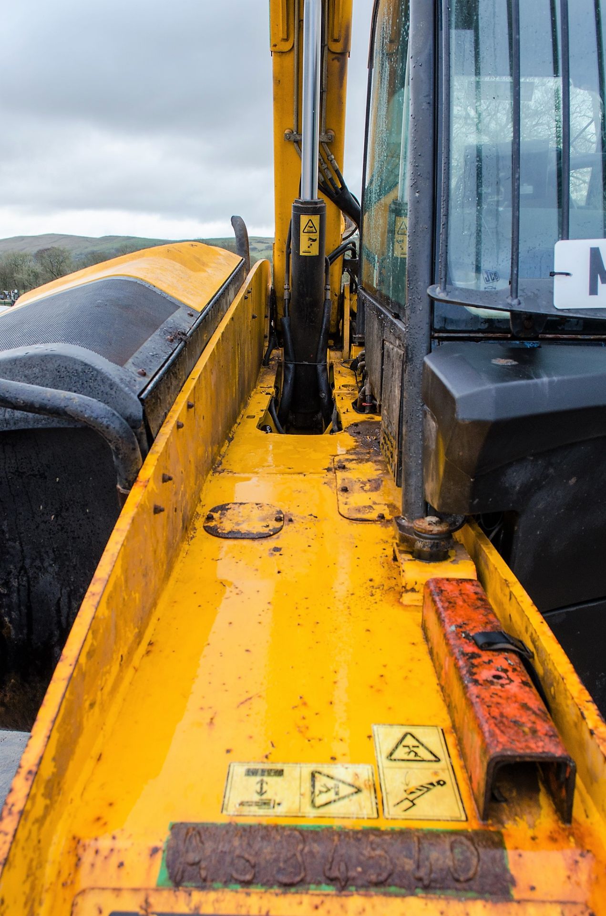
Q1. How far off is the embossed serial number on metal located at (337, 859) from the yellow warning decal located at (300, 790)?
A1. 6.0 centimetres

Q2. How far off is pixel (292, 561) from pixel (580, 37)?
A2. 58.9 centimetres

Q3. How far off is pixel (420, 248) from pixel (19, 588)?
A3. 59.0 centimetres

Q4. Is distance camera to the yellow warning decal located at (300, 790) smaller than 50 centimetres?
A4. Nope

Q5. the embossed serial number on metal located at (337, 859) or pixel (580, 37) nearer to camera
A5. The embossed serial number on metal located at (337, 859)

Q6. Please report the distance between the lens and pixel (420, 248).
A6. 85.0 centimetres

